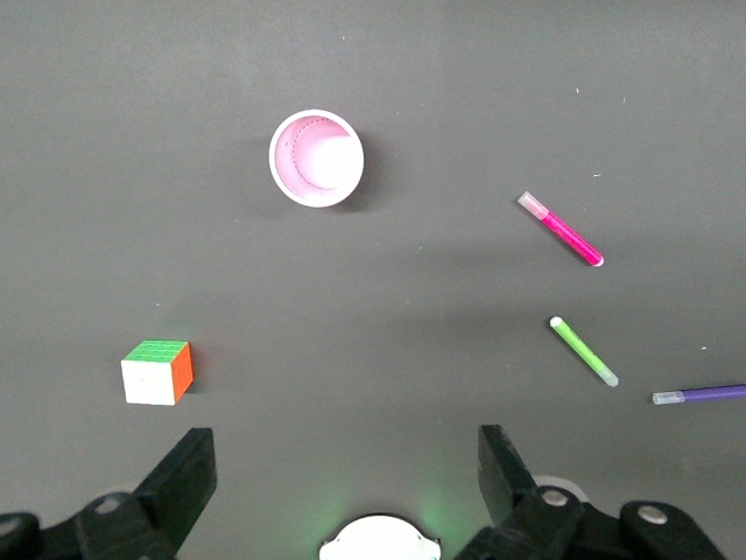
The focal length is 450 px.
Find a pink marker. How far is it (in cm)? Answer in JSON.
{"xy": [527, 201], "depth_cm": 53.1}
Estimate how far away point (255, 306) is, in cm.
58.2
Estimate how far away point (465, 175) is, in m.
0.527
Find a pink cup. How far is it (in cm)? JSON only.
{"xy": [315, 146], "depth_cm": 50.9}
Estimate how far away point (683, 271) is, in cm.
56.2
